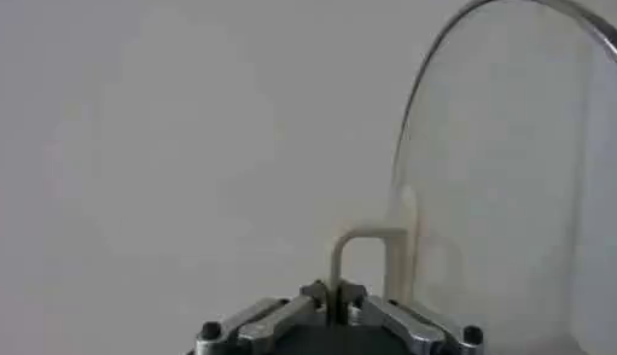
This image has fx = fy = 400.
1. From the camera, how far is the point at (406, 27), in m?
0.537
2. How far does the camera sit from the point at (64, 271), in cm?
59.4
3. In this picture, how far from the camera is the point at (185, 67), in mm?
576
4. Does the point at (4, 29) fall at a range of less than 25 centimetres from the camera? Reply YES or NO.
NO
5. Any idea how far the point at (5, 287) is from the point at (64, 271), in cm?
10.2
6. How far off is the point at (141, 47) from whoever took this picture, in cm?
58.0
